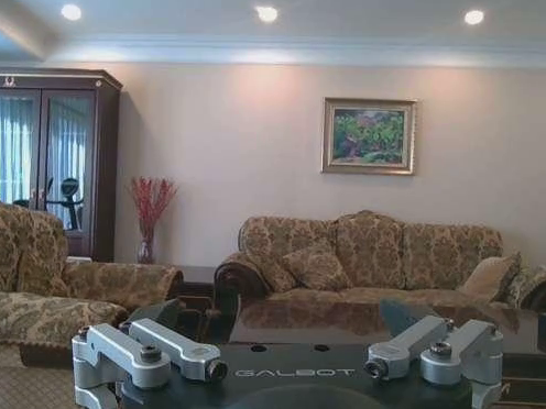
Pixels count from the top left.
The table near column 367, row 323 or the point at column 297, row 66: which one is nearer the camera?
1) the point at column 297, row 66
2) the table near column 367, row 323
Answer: 2
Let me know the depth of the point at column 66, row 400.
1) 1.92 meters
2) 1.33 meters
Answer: 2
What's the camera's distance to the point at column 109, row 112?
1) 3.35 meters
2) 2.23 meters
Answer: 1
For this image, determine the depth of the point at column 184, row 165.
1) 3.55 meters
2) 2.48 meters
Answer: 1
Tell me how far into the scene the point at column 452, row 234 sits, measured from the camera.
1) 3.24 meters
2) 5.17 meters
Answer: 1
